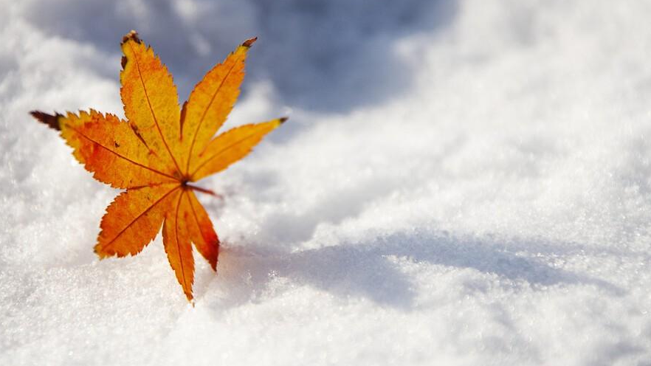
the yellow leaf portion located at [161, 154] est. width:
5.8 cm
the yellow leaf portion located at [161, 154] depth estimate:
18.8 cm
